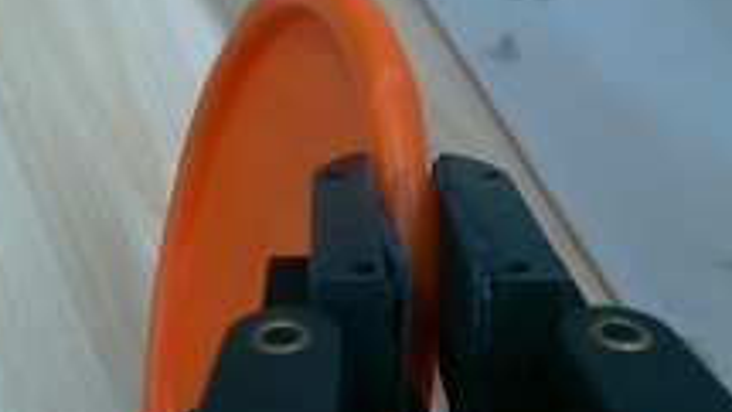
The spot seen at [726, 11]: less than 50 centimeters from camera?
Yes
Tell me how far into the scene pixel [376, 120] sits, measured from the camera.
Approx. 12.0 centimeters
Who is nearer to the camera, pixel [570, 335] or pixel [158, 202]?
Pixel [570, 335]
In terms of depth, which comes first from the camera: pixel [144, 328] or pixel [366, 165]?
Pixel [366, 165]
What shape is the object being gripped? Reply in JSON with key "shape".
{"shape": "round"}
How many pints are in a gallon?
Eight pints
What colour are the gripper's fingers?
Black
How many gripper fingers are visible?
Two
